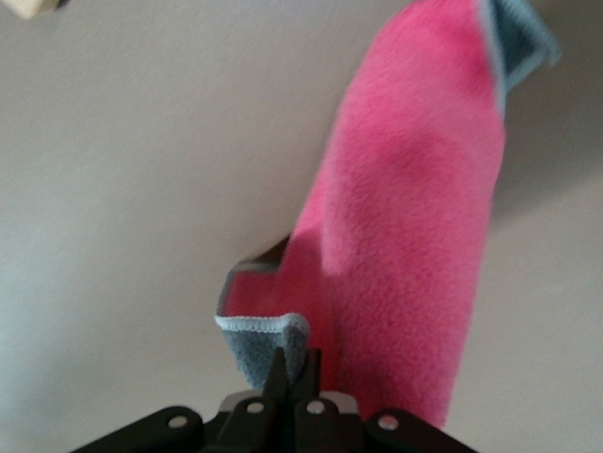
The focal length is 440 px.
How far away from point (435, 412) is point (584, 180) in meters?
0.142

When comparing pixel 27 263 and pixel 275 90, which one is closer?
pixel 275 90

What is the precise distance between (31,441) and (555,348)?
0.636 m

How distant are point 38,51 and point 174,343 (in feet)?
0.790

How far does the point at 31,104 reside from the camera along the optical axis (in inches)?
10.08

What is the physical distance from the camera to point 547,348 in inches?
11.33

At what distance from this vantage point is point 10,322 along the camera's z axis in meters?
0.416

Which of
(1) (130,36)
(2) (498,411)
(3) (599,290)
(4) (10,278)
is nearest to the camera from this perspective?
(1) (130,36)

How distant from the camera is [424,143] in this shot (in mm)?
176

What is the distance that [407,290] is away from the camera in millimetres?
162

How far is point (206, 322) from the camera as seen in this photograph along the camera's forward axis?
0.351 metres

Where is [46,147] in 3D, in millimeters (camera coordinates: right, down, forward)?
(-155, -48, 274)

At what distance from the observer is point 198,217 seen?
283mm

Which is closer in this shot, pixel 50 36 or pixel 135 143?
pixel 50 36

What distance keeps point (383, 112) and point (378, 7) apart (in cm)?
4.5

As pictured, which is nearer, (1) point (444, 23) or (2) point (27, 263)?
(1) point (444, 23)

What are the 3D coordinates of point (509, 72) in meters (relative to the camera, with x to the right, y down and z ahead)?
(0.090, -0.067, 0.183)

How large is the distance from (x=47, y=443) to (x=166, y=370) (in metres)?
0.310

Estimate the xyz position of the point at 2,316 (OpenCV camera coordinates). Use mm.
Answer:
(-269, 81, 413)

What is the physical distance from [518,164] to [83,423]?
0.547 m

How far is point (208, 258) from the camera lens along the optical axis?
0.999 ft

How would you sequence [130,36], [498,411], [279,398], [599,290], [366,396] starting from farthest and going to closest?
[498,411]
[599,290]
[130,36]
[366,396]
[279,398]

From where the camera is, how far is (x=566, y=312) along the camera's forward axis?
0.265 m
